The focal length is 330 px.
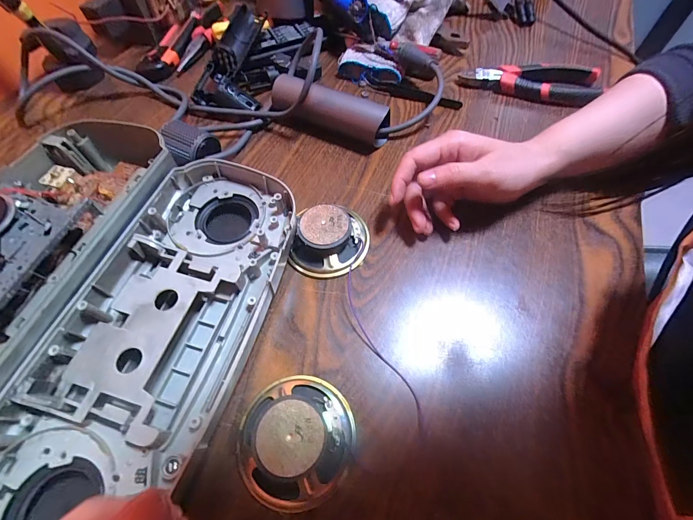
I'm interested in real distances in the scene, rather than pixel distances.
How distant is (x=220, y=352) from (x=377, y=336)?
0.367 feet

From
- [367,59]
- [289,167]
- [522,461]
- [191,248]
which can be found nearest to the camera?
[522,461]

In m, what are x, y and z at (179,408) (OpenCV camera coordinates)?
(-0.105, 0.093, 0.206)

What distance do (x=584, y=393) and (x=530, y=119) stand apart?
0.290 m

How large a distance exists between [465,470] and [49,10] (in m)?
0.988

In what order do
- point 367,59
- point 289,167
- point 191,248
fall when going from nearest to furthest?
point 191,248 → point 289,167 → point 367,59

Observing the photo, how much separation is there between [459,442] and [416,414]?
31mm

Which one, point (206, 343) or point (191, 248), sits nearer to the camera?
point (206, 343)

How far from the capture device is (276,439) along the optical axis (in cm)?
18.9

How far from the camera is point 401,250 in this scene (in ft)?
0.921

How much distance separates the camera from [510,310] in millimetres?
253

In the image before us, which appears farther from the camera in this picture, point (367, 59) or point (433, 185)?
point (367, 59)

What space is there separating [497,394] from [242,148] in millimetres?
320

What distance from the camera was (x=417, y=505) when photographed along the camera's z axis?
192mm

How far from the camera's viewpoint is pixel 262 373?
0.755 feet

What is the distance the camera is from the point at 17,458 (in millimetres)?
184

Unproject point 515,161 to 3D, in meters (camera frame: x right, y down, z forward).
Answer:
(0.129, -0.076, 0.251)

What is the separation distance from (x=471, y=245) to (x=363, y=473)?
0.191 m

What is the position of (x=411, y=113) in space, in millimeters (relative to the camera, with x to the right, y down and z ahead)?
(74, -167, 373)

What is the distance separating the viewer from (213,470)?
201 millimetres

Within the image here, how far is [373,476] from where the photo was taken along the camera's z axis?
0.651 ft

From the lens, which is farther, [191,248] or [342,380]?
[191,248]

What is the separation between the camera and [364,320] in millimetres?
249
